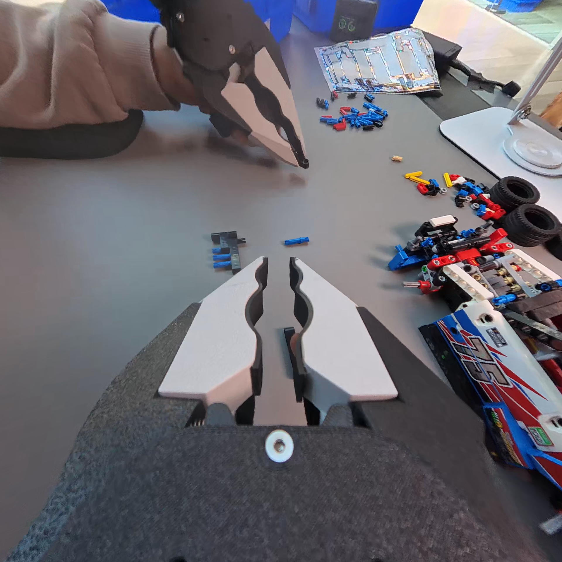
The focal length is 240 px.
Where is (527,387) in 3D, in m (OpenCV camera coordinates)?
(0.151, 0.065, 0.145)

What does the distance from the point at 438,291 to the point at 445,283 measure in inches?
0.54

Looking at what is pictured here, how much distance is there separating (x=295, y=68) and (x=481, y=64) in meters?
3.046

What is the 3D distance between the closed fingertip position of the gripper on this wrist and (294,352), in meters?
0.074

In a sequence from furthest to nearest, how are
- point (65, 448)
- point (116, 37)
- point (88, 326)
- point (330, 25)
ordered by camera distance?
1. point (330, 25)
2. point (116, 37)
3. point (88, 326)
4. point (65, 448)

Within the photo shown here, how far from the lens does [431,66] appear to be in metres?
0.409

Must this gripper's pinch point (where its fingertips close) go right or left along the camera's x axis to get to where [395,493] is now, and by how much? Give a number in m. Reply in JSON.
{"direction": "right", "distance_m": 0.021}

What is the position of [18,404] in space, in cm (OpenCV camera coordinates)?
(-17.6, 8.3, 15.8)

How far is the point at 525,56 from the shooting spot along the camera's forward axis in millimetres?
2363

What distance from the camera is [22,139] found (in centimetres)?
25.5

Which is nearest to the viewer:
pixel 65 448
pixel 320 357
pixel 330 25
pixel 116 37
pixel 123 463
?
pixel 123 463

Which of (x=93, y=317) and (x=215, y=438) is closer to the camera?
(x=215, y=438)

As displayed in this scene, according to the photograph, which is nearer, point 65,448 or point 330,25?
point 65,448

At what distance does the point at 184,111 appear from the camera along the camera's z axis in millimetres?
325

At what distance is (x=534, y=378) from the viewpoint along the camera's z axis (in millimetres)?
143

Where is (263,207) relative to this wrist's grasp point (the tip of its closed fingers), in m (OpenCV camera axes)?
(-0.019, -0.065, 0.103)

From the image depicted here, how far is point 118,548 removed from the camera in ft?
0.123

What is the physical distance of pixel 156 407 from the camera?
60 millimetres

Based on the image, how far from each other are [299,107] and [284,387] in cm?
38.4

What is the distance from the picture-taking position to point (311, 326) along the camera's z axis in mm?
85

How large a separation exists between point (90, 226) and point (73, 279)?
2.27 inches

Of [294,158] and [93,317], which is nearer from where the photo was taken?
[93,317]

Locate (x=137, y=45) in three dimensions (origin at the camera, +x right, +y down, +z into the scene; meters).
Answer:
(-0.138, -0.227, 0.227)

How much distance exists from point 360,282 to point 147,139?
30.7 centimetres

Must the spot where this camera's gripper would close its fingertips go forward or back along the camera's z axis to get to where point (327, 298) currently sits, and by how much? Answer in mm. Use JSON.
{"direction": "back", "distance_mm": 54}

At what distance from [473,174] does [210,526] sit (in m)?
0.416

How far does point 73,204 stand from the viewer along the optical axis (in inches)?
9.38
